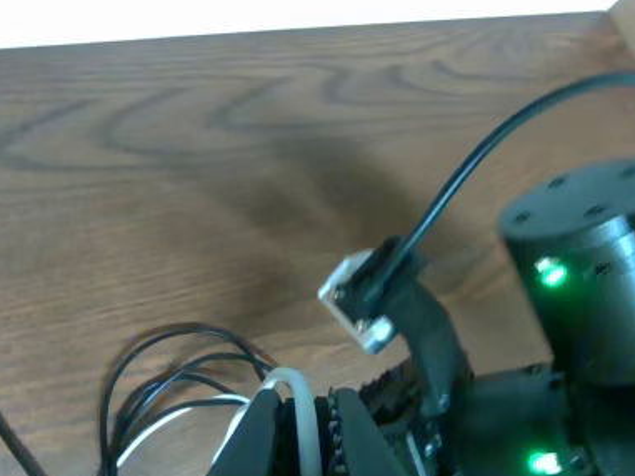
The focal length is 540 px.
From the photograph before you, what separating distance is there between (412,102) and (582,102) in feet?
0.925

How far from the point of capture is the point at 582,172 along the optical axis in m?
0.198

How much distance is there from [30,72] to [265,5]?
0.240m

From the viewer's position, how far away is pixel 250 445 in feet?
0.237

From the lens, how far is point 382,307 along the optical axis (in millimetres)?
242

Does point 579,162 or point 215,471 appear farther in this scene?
point 579,162

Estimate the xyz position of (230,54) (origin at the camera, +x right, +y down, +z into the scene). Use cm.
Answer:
(-9.1, -19.4, 56.5)

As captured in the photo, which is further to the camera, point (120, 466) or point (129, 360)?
point (129, 360)

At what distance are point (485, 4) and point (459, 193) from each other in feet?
0.969

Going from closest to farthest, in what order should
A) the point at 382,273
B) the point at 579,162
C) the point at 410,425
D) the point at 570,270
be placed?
the point at 570,270 < the point at 410,425 < the point at 382,273 < the point at 579,162

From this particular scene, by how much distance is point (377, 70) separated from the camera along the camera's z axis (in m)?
0.631

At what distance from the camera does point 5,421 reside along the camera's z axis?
0.373 meters

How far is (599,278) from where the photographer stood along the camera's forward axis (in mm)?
163

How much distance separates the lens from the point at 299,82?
0.582 metres

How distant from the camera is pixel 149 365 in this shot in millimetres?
420

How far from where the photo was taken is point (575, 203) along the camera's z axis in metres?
0.177

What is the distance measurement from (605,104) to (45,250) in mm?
738

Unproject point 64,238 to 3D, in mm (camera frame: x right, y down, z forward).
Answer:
(-205, 1, 433)

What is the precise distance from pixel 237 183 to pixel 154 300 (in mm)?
136

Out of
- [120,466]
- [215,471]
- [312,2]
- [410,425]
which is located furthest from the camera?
[312,2]

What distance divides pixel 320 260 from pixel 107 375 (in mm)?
209

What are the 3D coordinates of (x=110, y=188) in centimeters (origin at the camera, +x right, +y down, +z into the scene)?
(-17.9, -4.3, 46.3)

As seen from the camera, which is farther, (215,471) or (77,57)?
(77,57)
